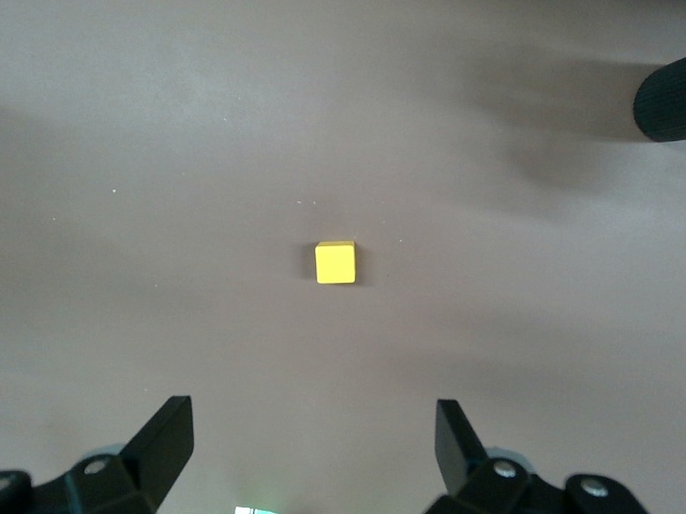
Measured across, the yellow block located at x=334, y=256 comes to 50 millimetres.
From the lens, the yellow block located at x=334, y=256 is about 542 millimetres away.
